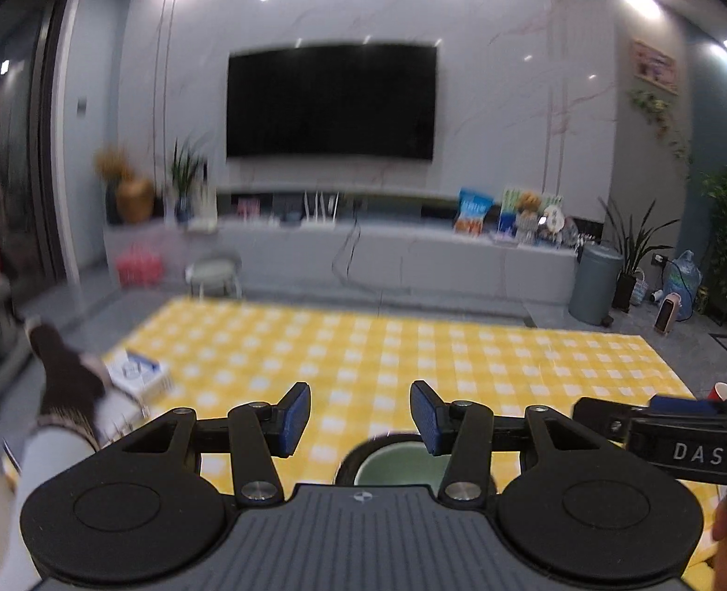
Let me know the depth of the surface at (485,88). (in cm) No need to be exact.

158 centimeters.

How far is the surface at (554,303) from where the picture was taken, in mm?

1738 millimeters.

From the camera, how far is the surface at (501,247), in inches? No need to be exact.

66 inches.

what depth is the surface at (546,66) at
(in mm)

1447 millimeters.

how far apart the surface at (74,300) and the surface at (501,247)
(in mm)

2488 millimeters.

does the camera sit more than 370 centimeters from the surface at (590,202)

Nope.

